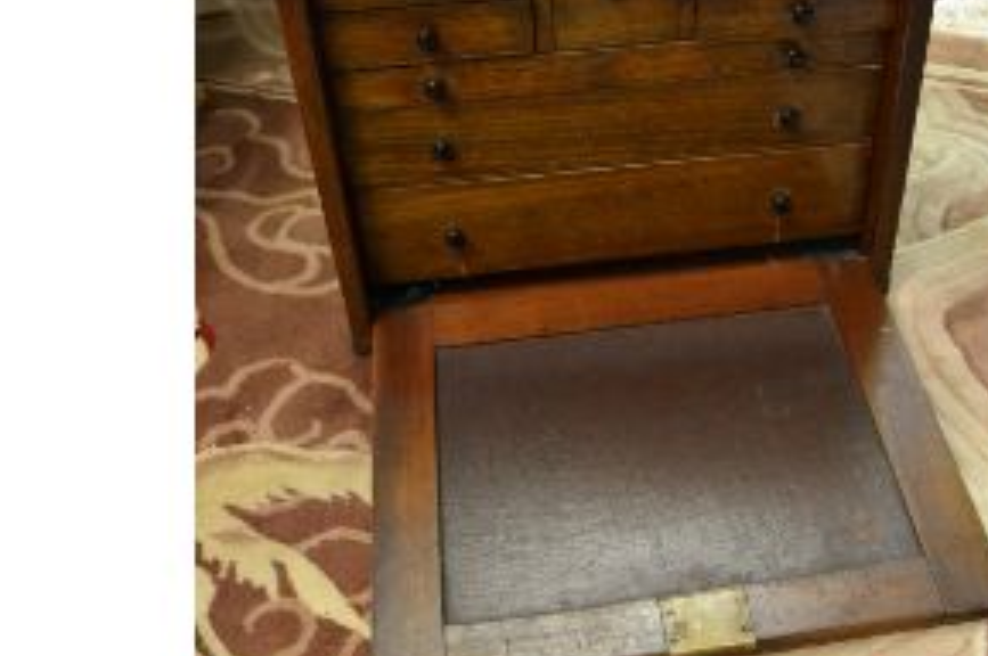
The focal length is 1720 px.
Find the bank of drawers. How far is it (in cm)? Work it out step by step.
Position in the image: (610, 93)
Opposite edges: (336, 128), (883, 59)
Span in pixels = sqrt((883 - 336)^2 + (128 - 59)^2) = 551 px
True span: about 37.2 cm
Depth = focal length * true span / span in pixels = 1720 * 37.2 / 551 = 116.1 cm
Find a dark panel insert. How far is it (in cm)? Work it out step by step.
Position in the image: (658, 462)
Opposite edges: (439, 483), (880, 442)
Span in pixels = sqrt((880 - 439)^2 + (483 - 442)^2) = 443 px
True span: about 28.7 cm
Depth = focal length * true span / span in pixels = 1720 * 28.7 / 443 = 111.4 cm
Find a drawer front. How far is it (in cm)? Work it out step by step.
Position in the image: (599, 73)
Opposite edges: (333, 93), (880, 46)
Span in pixels = sqrt((880 - 333)^2 + (93 - 46)^2) = 549 px
True span: about 36.6 cm
Depth = focal length * true span / span in pixels = 1720 * 36.6 / 549 = 114.7 cm
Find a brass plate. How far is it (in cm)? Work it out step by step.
Position in the image: (705, 623)
Opposite edges: (664, 626), (746, 620)
Span in pixels = sqrt((746 - 664)^2 + (626 - 620)^2) = 82 px
True span: about 4.9 cm
Depth = focal length * true span / span in pixels = 1720 * 4.9 / 82 = 102.8 cm
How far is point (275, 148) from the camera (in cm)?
145.5
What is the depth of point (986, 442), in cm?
116.3
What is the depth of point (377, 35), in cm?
110.4
